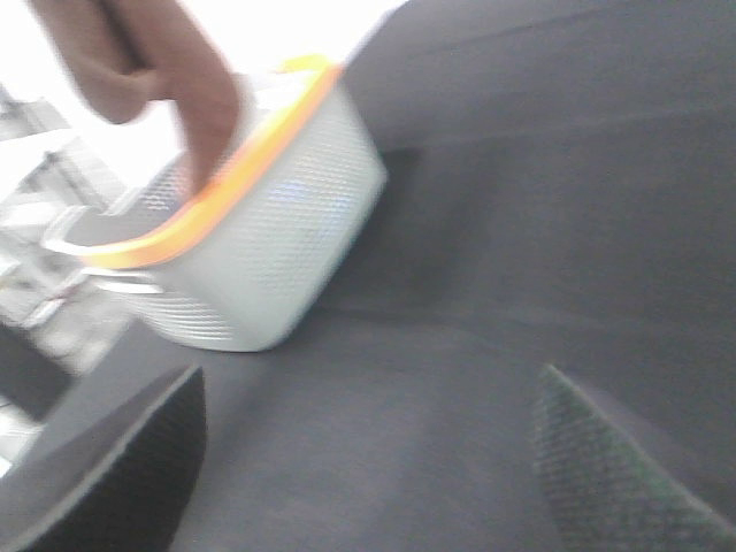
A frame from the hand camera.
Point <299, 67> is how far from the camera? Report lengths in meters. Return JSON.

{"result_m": 0.740}

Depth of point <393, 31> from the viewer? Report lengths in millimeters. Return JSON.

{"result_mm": 1126}

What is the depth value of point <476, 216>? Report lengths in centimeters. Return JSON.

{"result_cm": 63.1}

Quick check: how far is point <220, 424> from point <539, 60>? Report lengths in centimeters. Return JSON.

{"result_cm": 63.0}

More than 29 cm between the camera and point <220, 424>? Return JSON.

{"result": true}

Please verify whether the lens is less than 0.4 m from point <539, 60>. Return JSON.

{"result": false}

